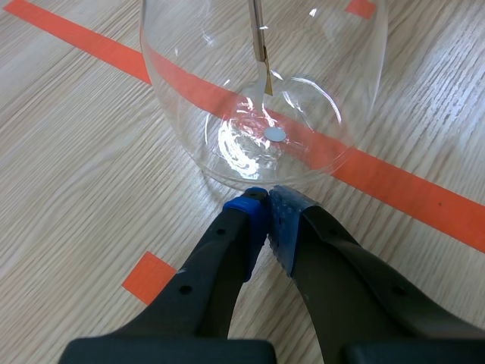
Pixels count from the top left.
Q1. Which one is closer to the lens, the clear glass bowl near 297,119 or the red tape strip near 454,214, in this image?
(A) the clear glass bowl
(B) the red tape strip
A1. B

